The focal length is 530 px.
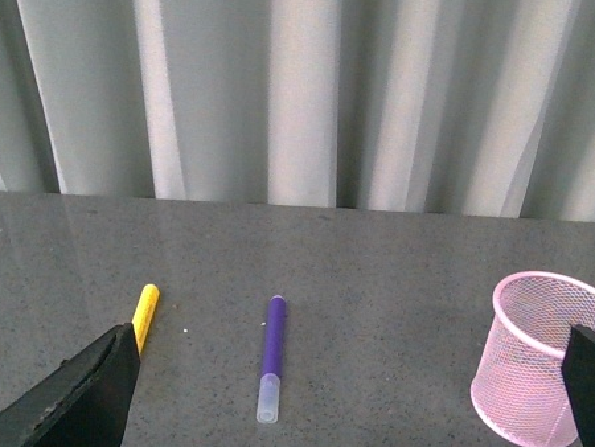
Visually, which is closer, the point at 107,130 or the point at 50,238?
the point at 50,238

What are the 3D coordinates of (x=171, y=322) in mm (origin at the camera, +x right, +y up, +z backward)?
(-113, -89, -472)

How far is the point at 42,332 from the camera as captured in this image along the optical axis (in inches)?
17.86

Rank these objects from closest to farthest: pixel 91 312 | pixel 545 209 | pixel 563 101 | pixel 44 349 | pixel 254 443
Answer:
pixel 254 443
pixel 44 349
pixel 91 312
pixel 563 101
pixel 545 209

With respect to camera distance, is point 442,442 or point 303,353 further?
point 303,353

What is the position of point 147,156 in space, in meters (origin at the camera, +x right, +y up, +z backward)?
(-0.195, 0.086, -0.687)

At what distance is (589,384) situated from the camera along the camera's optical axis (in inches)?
3.61

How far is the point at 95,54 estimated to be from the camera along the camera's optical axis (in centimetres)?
59.8

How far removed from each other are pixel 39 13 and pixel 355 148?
1.241ft

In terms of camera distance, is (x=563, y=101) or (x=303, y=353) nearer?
(x=303, y=353)

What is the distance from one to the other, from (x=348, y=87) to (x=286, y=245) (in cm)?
19.6

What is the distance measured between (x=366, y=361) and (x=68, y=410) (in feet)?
1.27

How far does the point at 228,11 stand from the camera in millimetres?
570

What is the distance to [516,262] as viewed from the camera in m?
0.58

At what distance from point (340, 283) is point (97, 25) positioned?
15.25 inches

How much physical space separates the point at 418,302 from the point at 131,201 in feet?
1.24

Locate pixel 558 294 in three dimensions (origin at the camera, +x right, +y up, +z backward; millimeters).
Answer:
(191, -52, -383)

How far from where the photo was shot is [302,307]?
49.7cm

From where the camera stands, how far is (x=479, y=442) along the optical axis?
1.226 feet

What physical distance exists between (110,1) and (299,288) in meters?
0.37

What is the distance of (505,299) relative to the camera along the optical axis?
14.79 inches

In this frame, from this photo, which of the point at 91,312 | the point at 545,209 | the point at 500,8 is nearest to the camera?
the point at 91,312

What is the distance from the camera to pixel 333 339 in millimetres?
462
